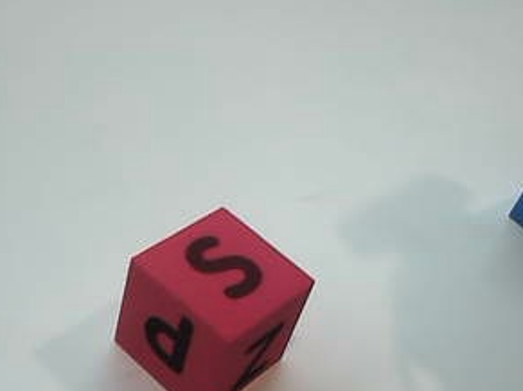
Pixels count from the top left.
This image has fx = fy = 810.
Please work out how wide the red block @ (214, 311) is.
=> Roughly 7.2 centimetres.
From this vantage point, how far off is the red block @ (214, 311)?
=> Roughly 30.0 centimetres.
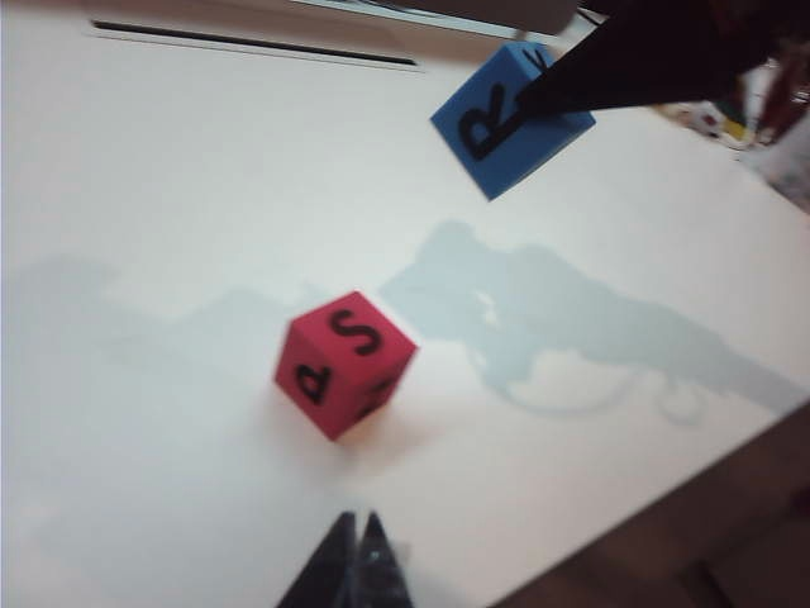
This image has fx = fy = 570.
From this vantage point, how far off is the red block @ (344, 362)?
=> Roughly 29.7 centimetres.
